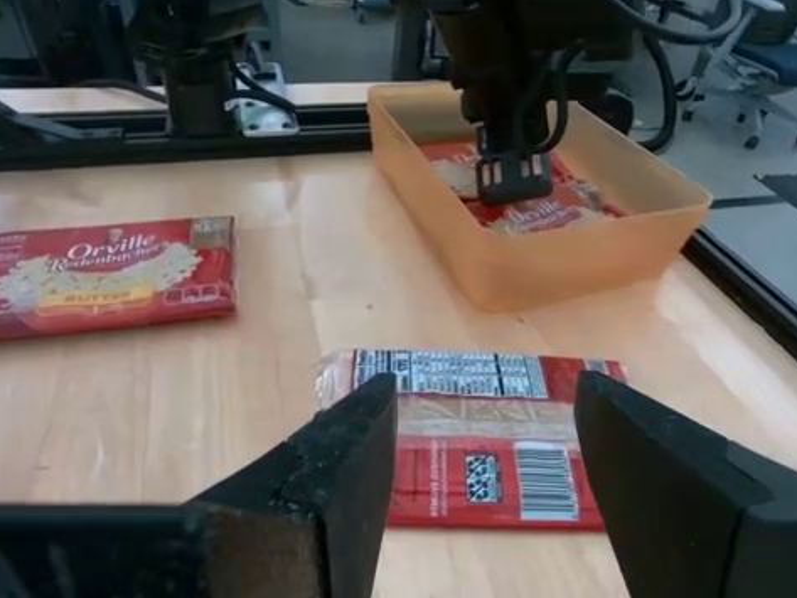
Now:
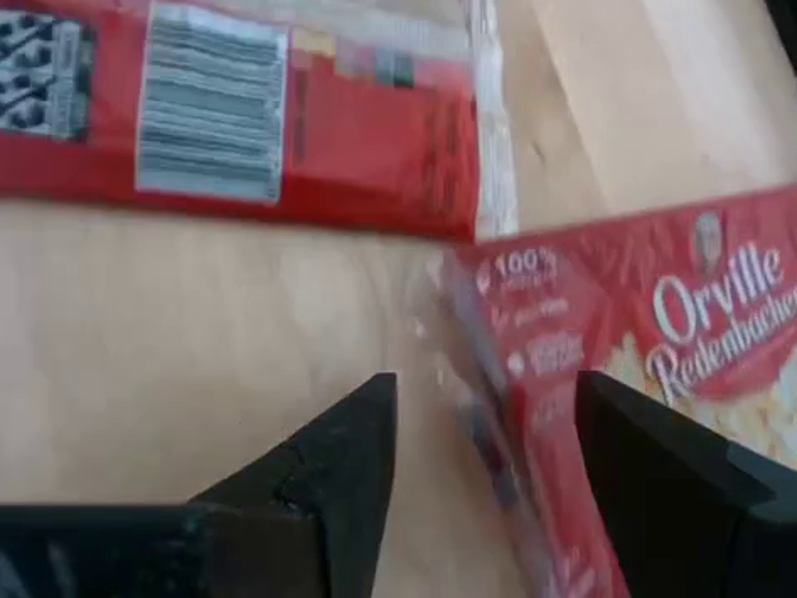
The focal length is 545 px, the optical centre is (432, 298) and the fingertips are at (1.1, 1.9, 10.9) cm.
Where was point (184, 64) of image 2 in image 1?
[531, 464]
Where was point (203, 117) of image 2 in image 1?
[542, 485]
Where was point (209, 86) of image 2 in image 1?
[542, 472]
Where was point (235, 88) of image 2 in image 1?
[551, 471]
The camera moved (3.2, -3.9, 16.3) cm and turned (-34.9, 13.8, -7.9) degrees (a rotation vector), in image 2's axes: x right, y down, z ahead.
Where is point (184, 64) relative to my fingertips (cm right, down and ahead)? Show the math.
Match in image 1: (531, 464)
Lens distortion: small
Corrected for the turn = (531, 464) rotated by (34.9, -13.8, 7.9) degrees = (395, 123)
Parallax in x = 395 - 184 = 211 px
Pixels from centre = 395 - 432 = -37 px
Depth = (focal length · move right - pixels from centre · move ahead) / parallax = (545 · 3.2 - (-37) · 16.3) / 211 = (1744 - (-603.1)) / 211 = 2347.1 / 211 = 11.1 cm
Right of the camera = (x - centre x) · depth / focal length = (184 - 432) · 11.1 / 545 = -5.1 cm
Down from the camera = (y - centre y) · depth / focal length = (64 - 298) · 11.1 / 545 = -4.8 cm
Offset = (right, down, depth) - fingertips = (-5.1, -4.8, 11.1) - (1.1, 1.9, 10.9) = (-6.2, -6.7, 0.2) cm
Is that point where the fingertips would close? no
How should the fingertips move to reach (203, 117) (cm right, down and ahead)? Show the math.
Match in image 1: (542, 485)
Lens distortion: small
Corrected for the turn = (542, 485) rotated by (34.9, -13.8, 7.9) degrees = (402, 145)
Parallax in x = 402 - 203 = 199 px
Pixels from centre = 402 - 432 = -30 px
Depth = (focal length · move right - pixels from centre · move ahead) / parallax = (545 · 3.2 - (-30) · 16.3) / 199 = (1744 - (-489)) / 199 = 2233 / 199 = 11.2 cm
Right of the camera = (x - centre x) · depth / focal length = (203 - 432) · 11.2 / 545 = -4.7 cm
Down from the camera = (y - centre y) · depth / focal length = (117 - 298) · 11.2 / 545 = -3.7 cm
Offset = (right, down, depth) - fingertips = (-4.7, -3.7, 11.2) - (1.1, 1.9, 10.9) = (-5.8, -5.6, 0.3) cm
Is that point where the fingertips would close? no
